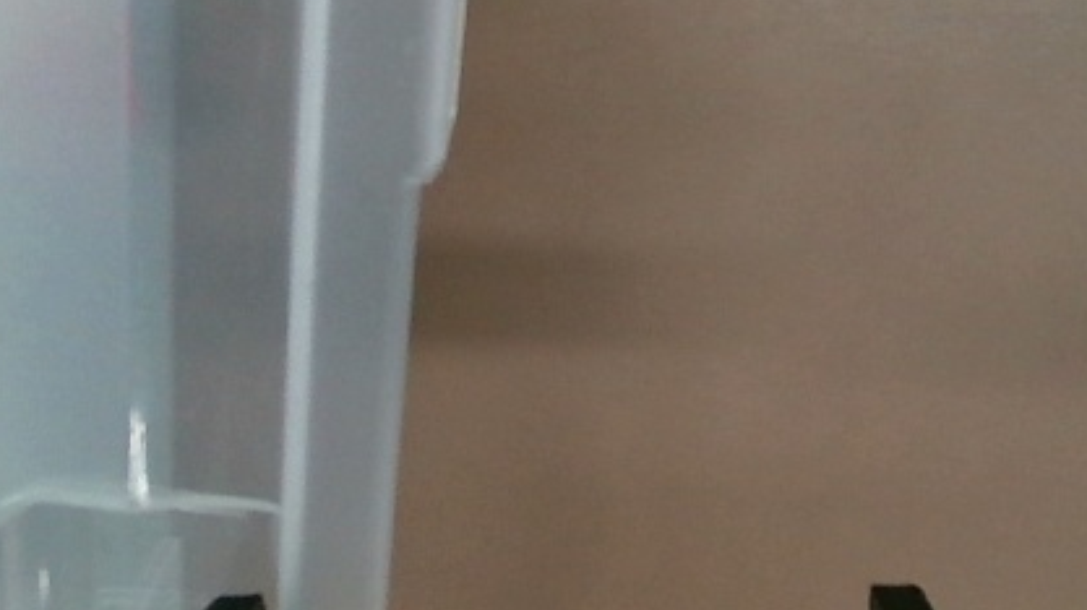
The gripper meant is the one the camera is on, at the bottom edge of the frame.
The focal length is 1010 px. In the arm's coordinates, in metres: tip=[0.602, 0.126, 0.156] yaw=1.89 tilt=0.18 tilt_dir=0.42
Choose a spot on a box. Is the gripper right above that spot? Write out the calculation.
Box: pixel (361, 131)
Going straight down, the gripper lands at: (589, 295)
Gap right in the image ≈ -0.030 m
Gap up in the image ≈ 0.076 m
Image right, in the arm's axes = (cos(yaw), sin(yaw)) = (cos(1.89), sin(1.89)) = (-0.314, 0.949)
Image up, in the arm's axes = (-sin(yaw), cos(yaw)) = (-0.949, -0.314)
Move = gap right * image right + gap up * image up = -0.030 * (-0.314, 0.949) + 0.076 * (-0.949, -0.314) = (-0.063, -0.052) m
New position = tip + move = (0.602, 0.126) + (-0.063, -0.052) = (0.539, 0.074) m
Distance to move = sqrt((-0.063)^2 + (-0.052)^2) = 0.082 m
Lined up (within 0.02 m)? 0.082 >= 0.02, so no
